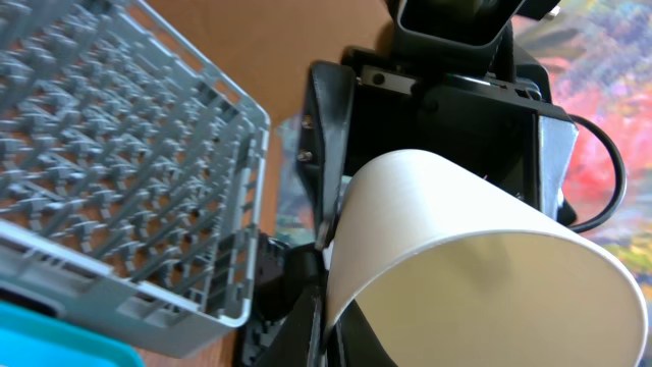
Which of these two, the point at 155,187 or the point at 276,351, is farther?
the point at 155,187

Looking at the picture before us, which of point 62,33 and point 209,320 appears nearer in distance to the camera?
point 209,320

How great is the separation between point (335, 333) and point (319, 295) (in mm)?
17

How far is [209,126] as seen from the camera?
2.106 feet

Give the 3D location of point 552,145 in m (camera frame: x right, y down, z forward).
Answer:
(0.100, -0.017, 0.145)

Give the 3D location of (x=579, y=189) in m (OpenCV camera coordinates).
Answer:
(0.874, 0.016, 1.135)

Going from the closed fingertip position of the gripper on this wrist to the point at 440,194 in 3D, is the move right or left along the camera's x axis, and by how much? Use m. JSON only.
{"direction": "right", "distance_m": 0.027}

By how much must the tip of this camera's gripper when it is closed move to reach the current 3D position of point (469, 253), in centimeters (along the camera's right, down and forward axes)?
(4.9, -1.0, 1.6)

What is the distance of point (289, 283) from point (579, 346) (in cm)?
39.6

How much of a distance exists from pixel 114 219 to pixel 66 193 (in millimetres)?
60

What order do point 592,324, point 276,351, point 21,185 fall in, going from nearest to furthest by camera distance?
point 276,351 < point 592,324 < point 21,185

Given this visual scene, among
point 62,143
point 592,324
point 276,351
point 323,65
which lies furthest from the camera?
point 62,143

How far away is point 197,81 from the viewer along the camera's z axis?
656mm

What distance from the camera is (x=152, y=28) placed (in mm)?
597

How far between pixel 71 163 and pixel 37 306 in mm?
184

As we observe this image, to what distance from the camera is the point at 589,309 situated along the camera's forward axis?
81 mm

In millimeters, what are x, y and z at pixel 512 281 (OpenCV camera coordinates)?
(57, 30, 100)

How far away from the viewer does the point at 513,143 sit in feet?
0.532

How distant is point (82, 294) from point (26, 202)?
0.430 ft

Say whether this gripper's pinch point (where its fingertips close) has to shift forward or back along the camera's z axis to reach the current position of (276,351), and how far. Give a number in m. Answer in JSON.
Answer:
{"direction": "back", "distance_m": 0.036}

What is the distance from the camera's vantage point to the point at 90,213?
1.340ft

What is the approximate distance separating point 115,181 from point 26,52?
0.657 ft

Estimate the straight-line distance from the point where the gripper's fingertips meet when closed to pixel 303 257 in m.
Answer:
0.372

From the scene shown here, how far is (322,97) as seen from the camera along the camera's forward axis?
0.143m

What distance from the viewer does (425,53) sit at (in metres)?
0.166

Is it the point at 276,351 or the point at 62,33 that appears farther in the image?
the point at 62,33

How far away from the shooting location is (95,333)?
342mm
